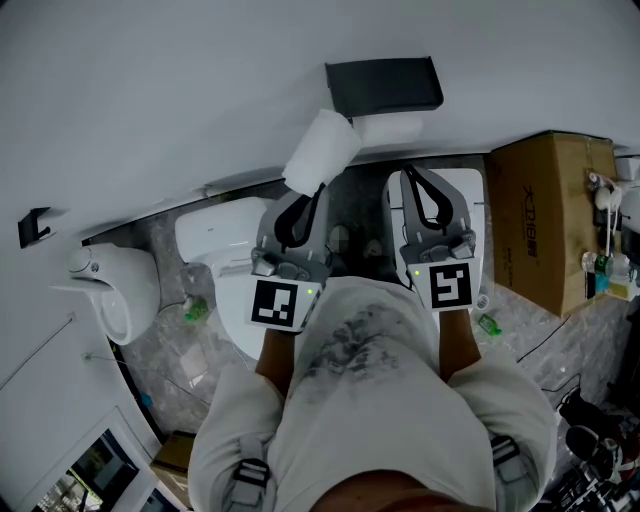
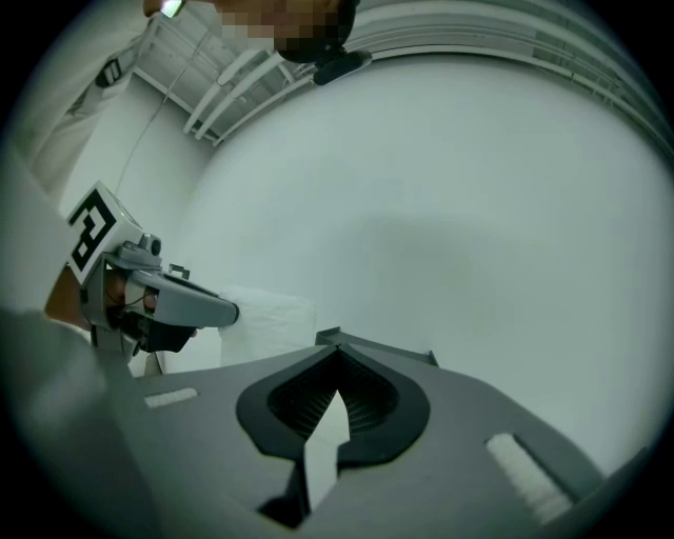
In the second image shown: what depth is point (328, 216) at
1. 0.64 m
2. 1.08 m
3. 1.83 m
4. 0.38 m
4
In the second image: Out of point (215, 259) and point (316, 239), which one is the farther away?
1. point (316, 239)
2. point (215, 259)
2
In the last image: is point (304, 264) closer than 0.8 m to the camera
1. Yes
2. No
1
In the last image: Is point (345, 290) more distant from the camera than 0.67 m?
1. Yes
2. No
2
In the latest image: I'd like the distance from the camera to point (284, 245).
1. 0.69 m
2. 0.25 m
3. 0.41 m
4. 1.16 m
3
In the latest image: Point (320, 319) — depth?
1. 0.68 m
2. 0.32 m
2
